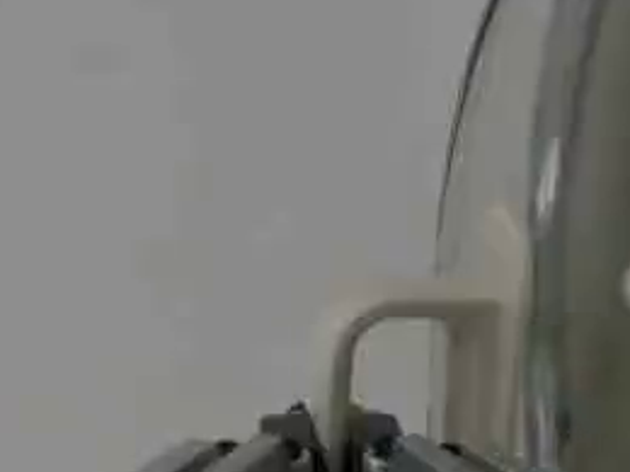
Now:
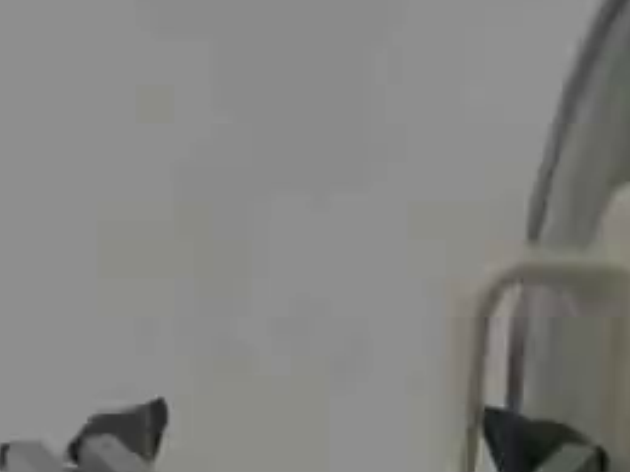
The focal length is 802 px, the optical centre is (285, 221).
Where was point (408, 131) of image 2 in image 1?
[410, 42]
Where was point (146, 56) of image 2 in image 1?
out of view
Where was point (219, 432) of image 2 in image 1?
[239, 369]
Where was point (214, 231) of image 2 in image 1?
[215, 164]
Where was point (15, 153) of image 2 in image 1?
[4, 102]
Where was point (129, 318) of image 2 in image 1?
[138, 261]
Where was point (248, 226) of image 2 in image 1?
[250, 156]
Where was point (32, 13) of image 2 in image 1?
out of view
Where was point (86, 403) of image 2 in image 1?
[103, 349]
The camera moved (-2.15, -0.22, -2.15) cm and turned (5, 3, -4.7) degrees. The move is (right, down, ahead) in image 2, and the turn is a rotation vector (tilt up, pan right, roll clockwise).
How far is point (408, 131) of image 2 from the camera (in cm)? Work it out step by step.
In image 1: (410, 42)
Lens distortion: small
Corrected for the turn = (410, 42) rotated by (-5, -3, 4.7) degrees = (377, 124)
Disparity in x = 377 - 408 = -31 px
Pixels from centre = 377 - 285 = 92 px
Depth = (focal length · move right - pixels from centre · move ahead) / disparity = (802 · (-2.15) - 92 · (-2.15)) / (-31) = (-1724.3 - (-197.8)) / (-31) = -1526.5 / (-31) = 49.2 cm
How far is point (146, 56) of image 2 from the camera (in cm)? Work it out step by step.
In image 1: out of view, so can't triangulate
Depth by eye ≈ 49.7 cm
